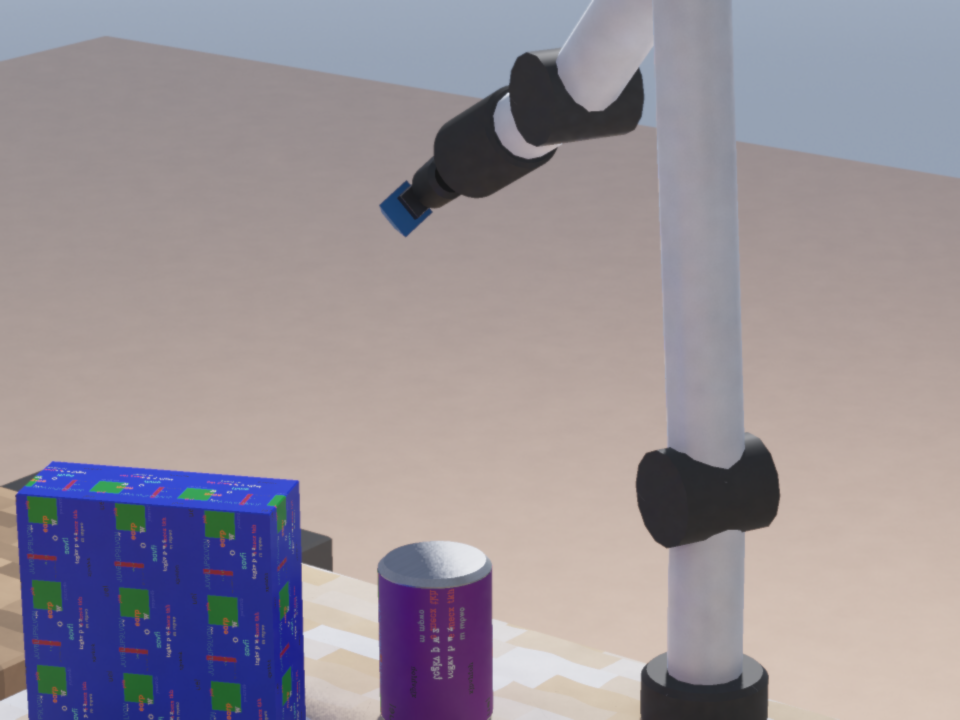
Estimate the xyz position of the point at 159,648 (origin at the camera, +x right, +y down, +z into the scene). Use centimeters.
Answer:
(-19.2, 17.3, 183.6)

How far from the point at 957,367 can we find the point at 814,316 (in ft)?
1.233

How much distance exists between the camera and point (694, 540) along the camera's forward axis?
192.8 cm

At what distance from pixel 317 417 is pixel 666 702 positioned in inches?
125.25

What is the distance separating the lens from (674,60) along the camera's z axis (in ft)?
6.117

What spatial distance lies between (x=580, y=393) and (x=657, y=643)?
107.7 cm

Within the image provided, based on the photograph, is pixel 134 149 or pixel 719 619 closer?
pixel 719 619

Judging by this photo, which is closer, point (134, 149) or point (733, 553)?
point (733, 553)

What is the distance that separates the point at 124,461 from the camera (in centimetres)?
491.8

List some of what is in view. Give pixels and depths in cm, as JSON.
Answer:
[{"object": "can", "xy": [435, 632], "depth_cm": 194.9}]

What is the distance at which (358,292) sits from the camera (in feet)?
19.040

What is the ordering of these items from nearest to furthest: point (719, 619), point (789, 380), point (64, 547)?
point (64, 547)
point (719, 619)
point (789, 380)

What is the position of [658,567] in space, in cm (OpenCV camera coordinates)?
(26.0, 30.2, 446.6)

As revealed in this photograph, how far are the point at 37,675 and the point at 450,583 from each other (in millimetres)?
267

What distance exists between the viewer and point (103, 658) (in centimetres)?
184.8

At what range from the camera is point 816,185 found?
257.05 inches

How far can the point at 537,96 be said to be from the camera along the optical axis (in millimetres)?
2034

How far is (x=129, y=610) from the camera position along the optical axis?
72.18 inches
